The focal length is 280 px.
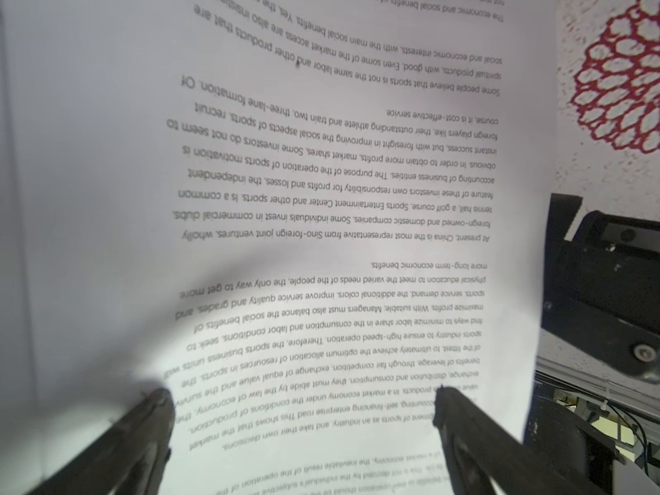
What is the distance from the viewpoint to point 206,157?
3.35 inches

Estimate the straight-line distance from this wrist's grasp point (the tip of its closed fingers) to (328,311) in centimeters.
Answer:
3.8

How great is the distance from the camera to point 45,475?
6.6 centimetres

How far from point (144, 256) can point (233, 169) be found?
3.8cm

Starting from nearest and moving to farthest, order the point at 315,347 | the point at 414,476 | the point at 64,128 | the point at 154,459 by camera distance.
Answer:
the point at 64,128 → the point at 154,459 → the point at 315,347 → the point at 414,476

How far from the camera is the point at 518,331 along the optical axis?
155mm

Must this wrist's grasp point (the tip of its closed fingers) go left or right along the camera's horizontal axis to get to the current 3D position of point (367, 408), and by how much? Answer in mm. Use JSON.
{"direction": "right", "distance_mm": 26}

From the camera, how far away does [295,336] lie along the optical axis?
4.68 inches

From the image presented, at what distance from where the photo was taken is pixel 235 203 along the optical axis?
0.094m

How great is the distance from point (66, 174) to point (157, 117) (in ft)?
0.085

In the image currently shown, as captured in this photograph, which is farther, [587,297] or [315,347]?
[587,297]

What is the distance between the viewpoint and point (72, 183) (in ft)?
0.202

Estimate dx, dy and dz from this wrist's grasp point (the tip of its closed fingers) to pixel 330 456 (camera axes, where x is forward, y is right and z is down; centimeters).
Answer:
(4.0, 0.9, 4.4)

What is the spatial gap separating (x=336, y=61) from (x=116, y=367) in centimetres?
12.7

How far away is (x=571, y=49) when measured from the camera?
365 millimetres

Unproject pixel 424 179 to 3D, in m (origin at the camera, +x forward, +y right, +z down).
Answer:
(0.129, 0.042, -0.029)

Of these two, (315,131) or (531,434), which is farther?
(531,434)

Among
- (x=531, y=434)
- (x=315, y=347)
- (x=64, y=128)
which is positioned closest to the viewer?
(x=64, y=128)

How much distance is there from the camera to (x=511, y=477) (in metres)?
0.066

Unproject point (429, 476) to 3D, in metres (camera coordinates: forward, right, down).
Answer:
(0.152, 0.052, 0.113)

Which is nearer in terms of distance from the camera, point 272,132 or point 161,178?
point 161,178

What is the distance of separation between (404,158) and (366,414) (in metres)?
0.112

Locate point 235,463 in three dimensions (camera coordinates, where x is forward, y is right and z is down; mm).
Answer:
(113, -40, 84)

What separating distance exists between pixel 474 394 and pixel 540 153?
0.399 ft

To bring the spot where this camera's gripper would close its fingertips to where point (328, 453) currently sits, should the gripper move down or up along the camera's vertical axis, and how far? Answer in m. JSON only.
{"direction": "down", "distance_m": 0.042}

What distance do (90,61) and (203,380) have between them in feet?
0.310

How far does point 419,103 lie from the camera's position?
4.95 inches
